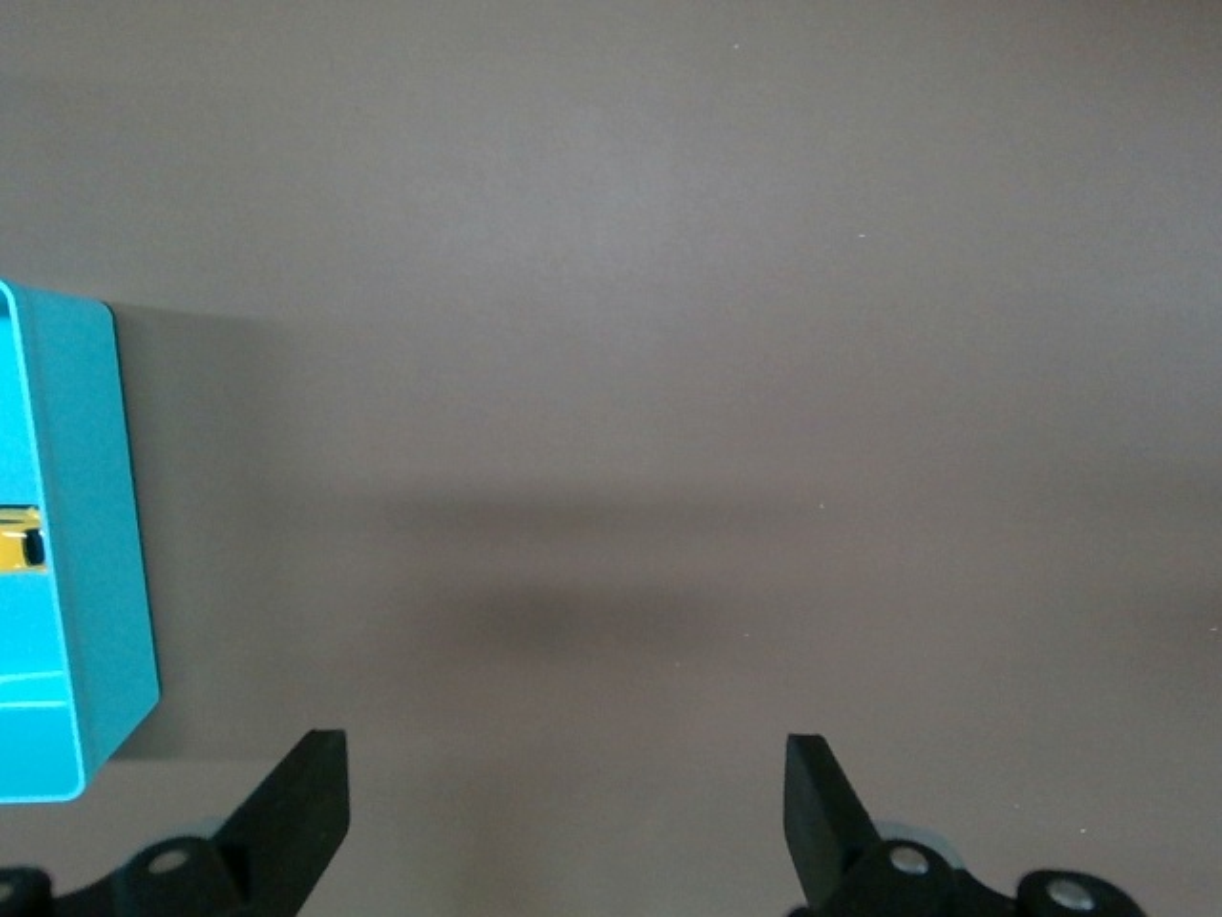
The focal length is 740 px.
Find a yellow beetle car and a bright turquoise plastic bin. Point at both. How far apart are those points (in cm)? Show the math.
Yellow beetle car: at (23, 553), depth: about 50.7 cm
Bright turquoise plastic bin: at (79, 667), depth: about 45.4 cm
Gap across the image: about 10.1 cm
Depth gap = 50.7 - 45.4 = 5.3 cm
Distance = sqrt(gap across the image^2 + depth gap^2) = sqrt(10.1^2 + 5.3^2) = 11.4 cm
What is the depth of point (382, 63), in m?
0.478
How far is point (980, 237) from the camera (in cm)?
51.8
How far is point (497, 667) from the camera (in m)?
0.569
